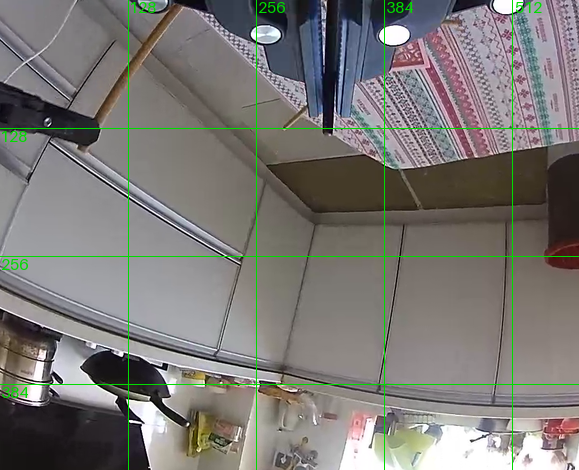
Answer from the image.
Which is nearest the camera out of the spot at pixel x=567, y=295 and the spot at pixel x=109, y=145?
The spot at pixel x=109, y=145, by the look of it.
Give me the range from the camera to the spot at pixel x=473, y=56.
That's 40.8 centimetres.
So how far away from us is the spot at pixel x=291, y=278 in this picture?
Around 147.4 centimetres.
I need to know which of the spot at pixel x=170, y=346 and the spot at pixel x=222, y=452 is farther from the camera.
The spot at pixel x=222, y=452 is further.
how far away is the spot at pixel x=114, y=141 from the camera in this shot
Looks like 81.6 centimetres.
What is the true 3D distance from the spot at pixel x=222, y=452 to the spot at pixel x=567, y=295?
I'd say 166.4 centimetres.
